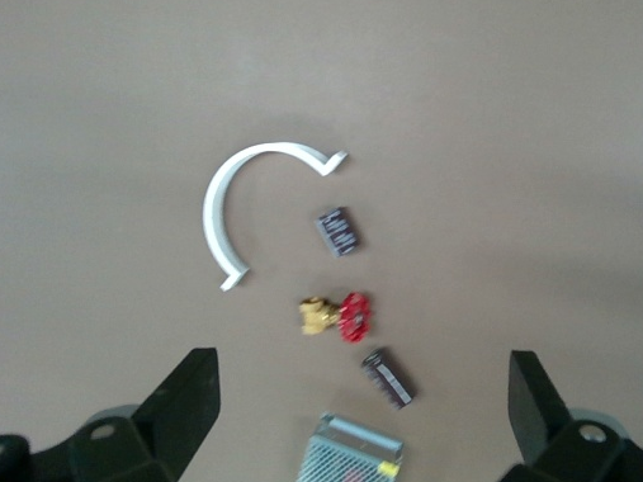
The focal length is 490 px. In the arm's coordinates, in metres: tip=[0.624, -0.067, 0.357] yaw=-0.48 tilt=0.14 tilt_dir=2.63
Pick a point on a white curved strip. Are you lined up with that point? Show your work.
White curved strip: at (231, 263)
Where the gripper would land: (433, 221)
Error right in the picture ≈ -0.221 m
Error up in the picture ≈ -0.043 m
Picture right, in the arm's axes = (cos(yaw), sin(yaw)) = (cos(-0.48), sin(-0.48)) = (0.887, -0.462)
Picture up, in the arm's axes = (-sin(yaw), cos(yaw)) = (0.462, 0.887)
Move = error right × picture right + error up × picture up = -0.221 × (0.887, -0.462) + (-0.043) × (0.462, 0.887) = (-0.216, 0.064) m
Goal = tip + move = (0.624, -0.067) + (-0.216, 0.064) = (0.408, -0.003) m
Length of the move = √((-0.216)² + 0.064²) = 0.225 m
Lined up (within 0.02 m)? 0.225 ≥ 0.02, so no
